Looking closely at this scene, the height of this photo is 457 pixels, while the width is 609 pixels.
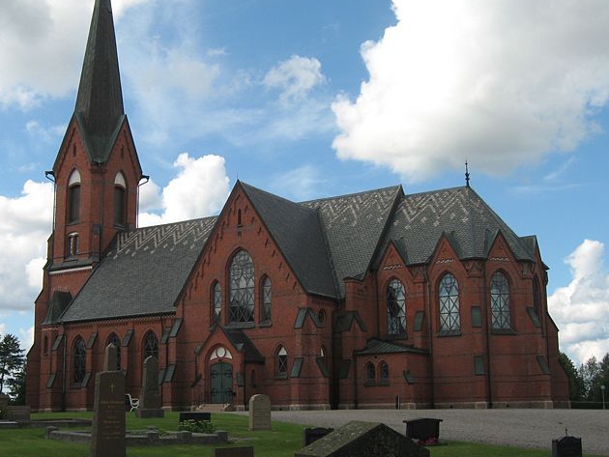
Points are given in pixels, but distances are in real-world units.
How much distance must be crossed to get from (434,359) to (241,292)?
42.1ft

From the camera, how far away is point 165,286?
2328 inches

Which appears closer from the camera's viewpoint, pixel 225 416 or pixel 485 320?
pixel 225 416

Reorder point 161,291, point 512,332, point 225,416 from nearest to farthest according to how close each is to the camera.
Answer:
point 225,416, point 512,332, point 161,291

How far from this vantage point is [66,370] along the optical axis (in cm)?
6119

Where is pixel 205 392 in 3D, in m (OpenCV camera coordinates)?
(-6.13, 10.15, 51.34)

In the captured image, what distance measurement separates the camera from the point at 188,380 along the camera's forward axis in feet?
176

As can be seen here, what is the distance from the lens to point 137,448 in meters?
23.8

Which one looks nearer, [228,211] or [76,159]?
[228,211]

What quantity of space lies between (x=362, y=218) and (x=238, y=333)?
1177 cm

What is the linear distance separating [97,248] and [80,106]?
12.4 metres

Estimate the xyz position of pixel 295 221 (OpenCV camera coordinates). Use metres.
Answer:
(-0.62, -0.46, 55.98)

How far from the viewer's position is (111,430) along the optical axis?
69.5 feet

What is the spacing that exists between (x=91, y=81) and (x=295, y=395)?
115 feet

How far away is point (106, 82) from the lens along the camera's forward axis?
2739 inches

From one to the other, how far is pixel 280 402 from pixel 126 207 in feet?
88.4

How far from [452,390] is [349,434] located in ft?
140

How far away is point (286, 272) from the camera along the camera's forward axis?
166 feet

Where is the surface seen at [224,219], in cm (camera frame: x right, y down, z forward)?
(-522, -57, 5403)

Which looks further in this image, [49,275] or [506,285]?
[49,275]

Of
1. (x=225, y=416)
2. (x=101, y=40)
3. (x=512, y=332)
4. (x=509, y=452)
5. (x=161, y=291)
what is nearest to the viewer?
(x=509, y=452)

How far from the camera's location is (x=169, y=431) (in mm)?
28974

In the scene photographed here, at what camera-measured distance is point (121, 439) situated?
70.0 feet
